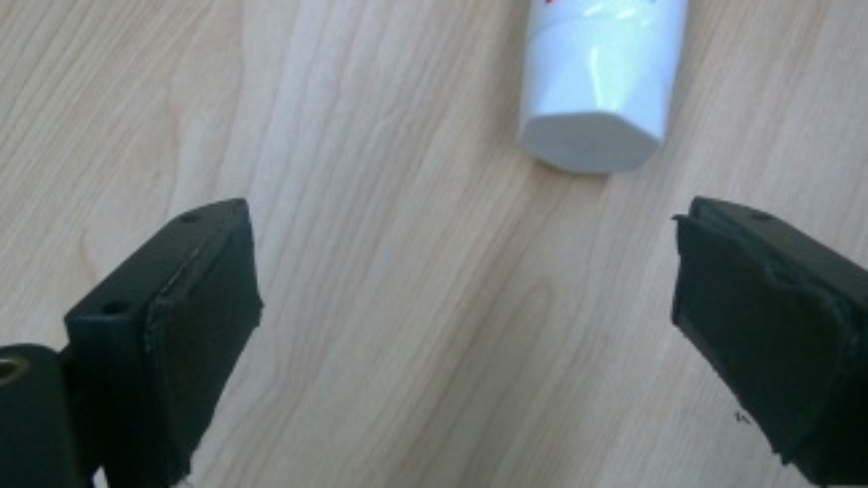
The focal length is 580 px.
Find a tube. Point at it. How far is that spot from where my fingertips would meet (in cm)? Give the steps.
Where the fingertips would meet: pixel (478, 252), depth: about 11.2 cm
Tube: pixel (609, 41), depth: about 13.7 cm
Ahead = object depth - fingertip depth = 13.7 - 11.2 = 2.5 cm
Right of the fingertips: about 3.3 cm
Down from the fingertips: about -4.9 cm
Straight-line distance = sqrt(ahead^2 + right^2 + down^2) = sqrt(2.5^2 + 3.3^2 + (-4.9)^2) = 6.4 cm
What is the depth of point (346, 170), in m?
0.17
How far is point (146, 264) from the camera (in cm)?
8.1
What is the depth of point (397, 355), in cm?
16.4
